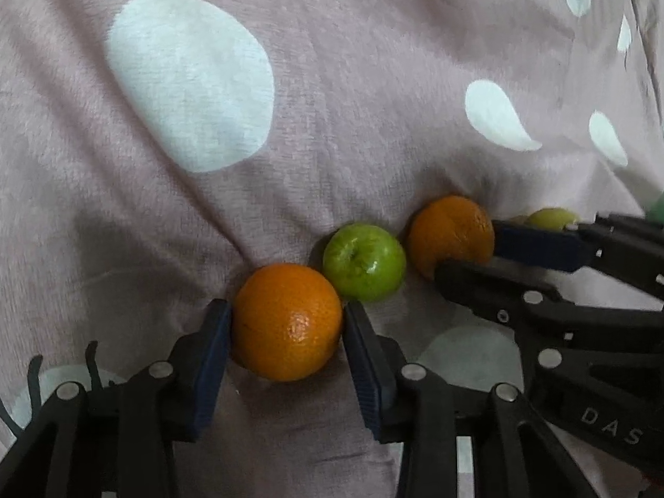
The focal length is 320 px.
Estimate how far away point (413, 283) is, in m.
0.14
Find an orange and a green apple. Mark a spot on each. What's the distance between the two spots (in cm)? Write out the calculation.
Orange: pixel (286, 320), depth ≈ 9.9 cm
Green apple: pixel (364, 262), depth ≈ 11.7 cm
Offset in the image plane ≈ 3.3 cm
Depth offset = 11.7 - 9.9 = 1.8 cm
Straight-line distance = √(offset in the image plane² + depth offset²) = √(3.3² + 1.8²) = 3.8 cm
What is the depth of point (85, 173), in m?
0.09
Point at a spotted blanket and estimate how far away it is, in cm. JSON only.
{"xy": [341, 43], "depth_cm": 13.6}
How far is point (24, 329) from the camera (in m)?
0.08
